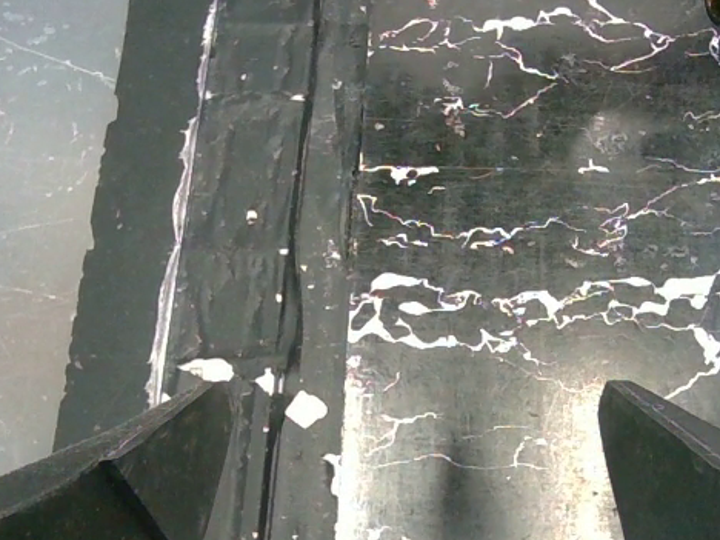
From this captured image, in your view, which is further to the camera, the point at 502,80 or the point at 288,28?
the point at 288,28

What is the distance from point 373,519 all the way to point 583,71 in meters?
0.277

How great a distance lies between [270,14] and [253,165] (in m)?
0.102

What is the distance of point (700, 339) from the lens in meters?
0.331

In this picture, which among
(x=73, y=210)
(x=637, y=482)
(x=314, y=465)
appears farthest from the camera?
(x=73, y=210)

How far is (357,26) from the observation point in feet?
1.380

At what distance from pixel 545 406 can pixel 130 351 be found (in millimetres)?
228

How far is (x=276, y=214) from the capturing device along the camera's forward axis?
0.394 m

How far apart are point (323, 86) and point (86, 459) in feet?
1.128

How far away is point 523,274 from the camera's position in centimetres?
35.6

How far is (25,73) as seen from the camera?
1.453 ft

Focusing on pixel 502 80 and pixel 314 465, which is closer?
pixel 314 465

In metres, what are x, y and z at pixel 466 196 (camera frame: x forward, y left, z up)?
(0.374, -0.060, 0.041)

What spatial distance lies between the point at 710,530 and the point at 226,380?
12.18 inches

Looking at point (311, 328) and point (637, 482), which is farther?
point (311, 328)

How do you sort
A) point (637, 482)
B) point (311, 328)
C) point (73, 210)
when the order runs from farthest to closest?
point (73, 210)
point (311, 328)
point (637, 482)

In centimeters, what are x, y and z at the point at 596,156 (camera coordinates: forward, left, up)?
(36.8, -13.3, 6.4)

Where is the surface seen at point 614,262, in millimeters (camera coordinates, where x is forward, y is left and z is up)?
(350, -137, 4)

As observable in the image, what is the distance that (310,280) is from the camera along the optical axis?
38.1 centimetres

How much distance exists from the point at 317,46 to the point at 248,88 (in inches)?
1.96

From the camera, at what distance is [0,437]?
1.241 feet

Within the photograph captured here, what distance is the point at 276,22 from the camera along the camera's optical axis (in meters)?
0.430

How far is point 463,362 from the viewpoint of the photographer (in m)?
0.349
